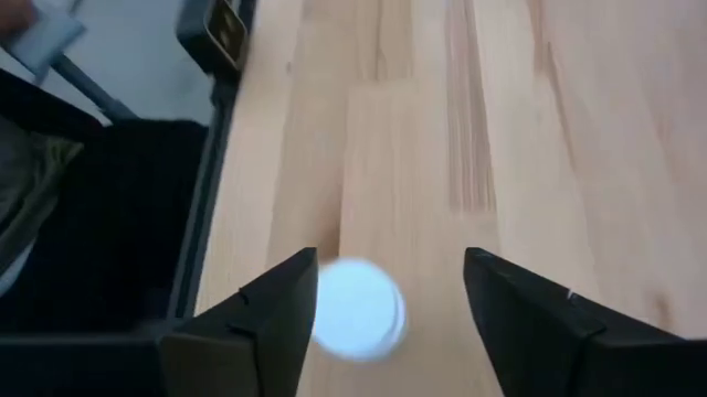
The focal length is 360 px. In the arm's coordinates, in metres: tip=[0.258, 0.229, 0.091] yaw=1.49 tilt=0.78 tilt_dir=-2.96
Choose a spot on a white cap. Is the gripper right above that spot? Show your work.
White cap: pixel (359, 319)
Spot straight below the gripper: (417, 298)
Offset right in the image ≈ -0.018 m
Offset up in the image ≈ -0.014 m
Image right, in the arm's axes = (cos(yaw), sin(yaw)) = (cos(1.49), sin(1.49)) = (0.081, 0.997)
Image up, in the arm's axes = (-sin(yaw), cos(yaw)) = (-0.997, 0.081)
Move = offset right * image right + offset up * image up = -0.018 * (0.081, 0.997) + (-0.014) * (-0.997, 0.081) = (0.013, -0.019) m
New position = tip + move = (0.258, 0.229) + (0.013, -0.019) = (0.271, 0.210) m
Distance to move = sqrt(0.013^2 + (-0.019)^2) = 0.023 m
Lined up (within 0.02 m)? 0.023 >= 0.02, so no
